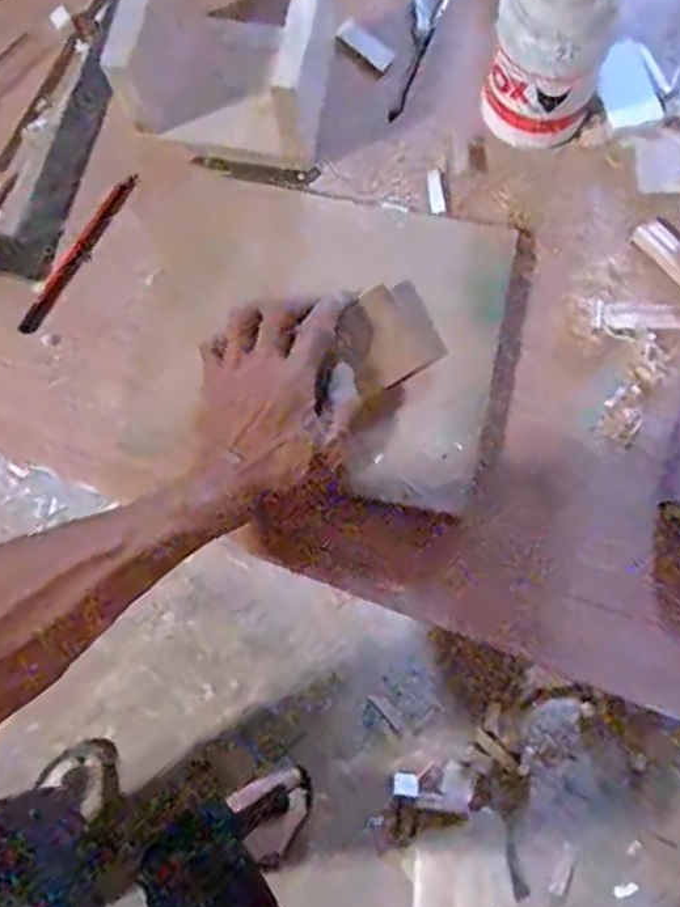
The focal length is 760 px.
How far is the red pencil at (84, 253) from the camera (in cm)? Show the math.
Opposite edges: (133, 175), (21, 333)
Actual size across the view ≈ 13.8 cm
Size in the image = √((133 − 21)² + (333 − 175)²) = 194 px
Distance = focal length × actual size / size in the image = 760 × 13.8 / 194 = 54.1 cm
